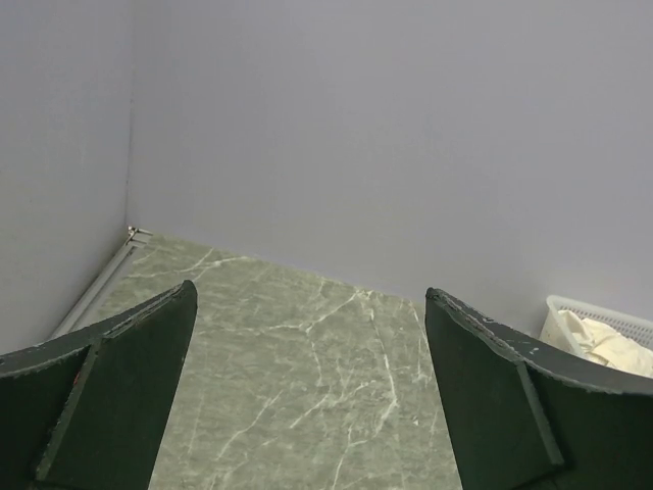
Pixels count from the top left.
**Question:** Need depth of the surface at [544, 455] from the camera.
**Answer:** roughly 6.8 centimeters

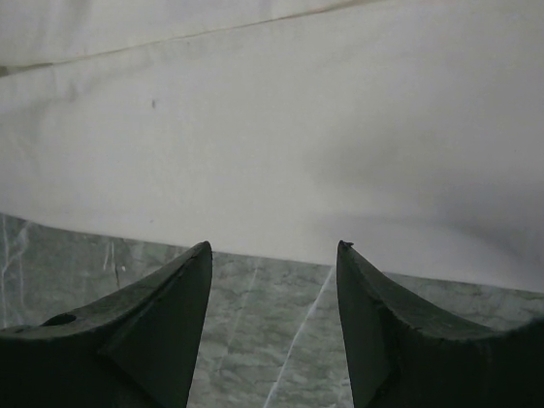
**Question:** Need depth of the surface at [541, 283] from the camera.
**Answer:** roughly 15.8 centimeters

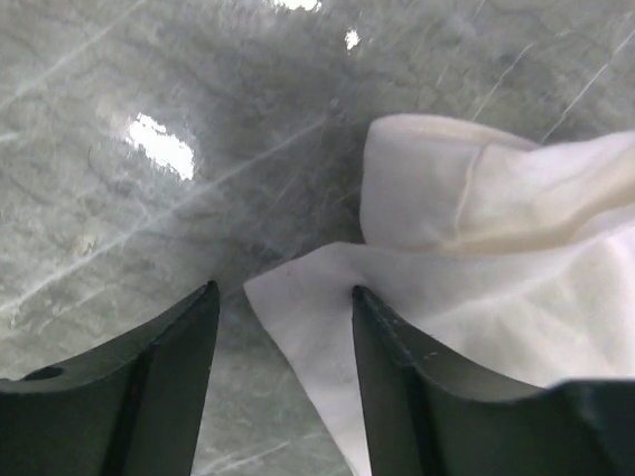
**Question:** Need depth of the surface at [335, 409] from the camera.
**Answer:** roughly 17.3 centimeters

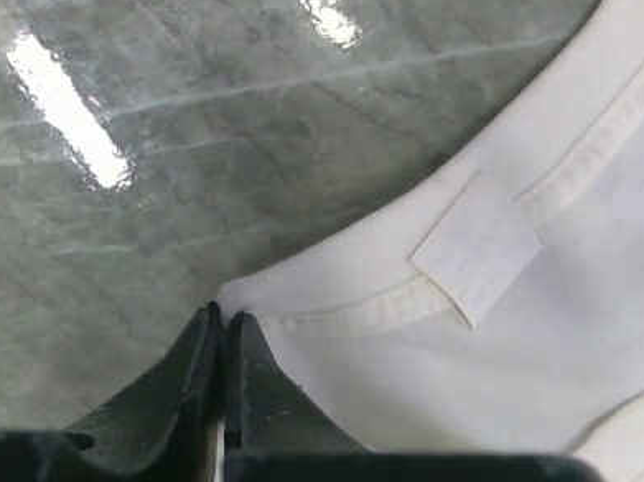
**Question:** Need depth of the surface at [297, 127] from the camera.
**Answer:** roughly 16.6 centimeters

